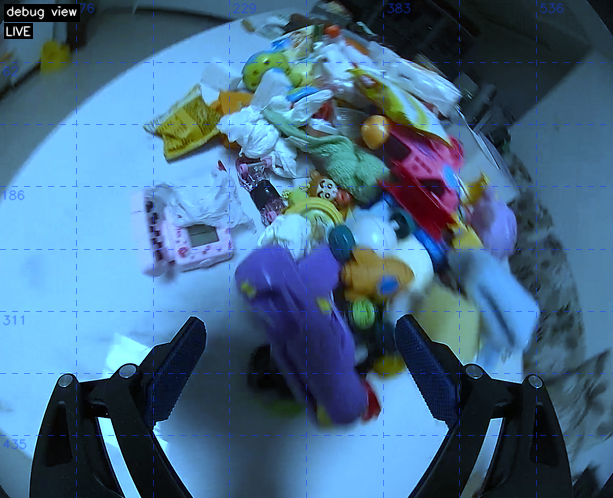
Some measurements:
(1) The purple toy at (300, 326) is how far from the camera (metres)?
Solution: 0.10 m
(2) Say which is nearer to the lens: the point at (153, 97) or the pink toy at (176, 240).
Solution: the pink toy at (176, 240)
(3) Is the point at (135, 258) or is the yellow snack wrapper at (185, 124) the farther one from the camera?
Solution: the yellow snack wrapper at (185, 124)
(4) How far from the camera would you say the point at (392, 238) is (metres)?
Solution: 0.16 m
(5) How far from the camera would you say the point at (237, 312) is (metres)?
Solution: 0.17 m
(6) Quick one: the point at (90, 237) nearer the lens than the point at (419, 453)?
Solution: yep
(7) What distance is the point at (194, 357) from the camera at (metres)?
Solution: 0.09 m
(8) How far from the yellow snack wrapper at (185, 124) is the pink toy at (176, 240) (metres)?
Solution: 0.12 m
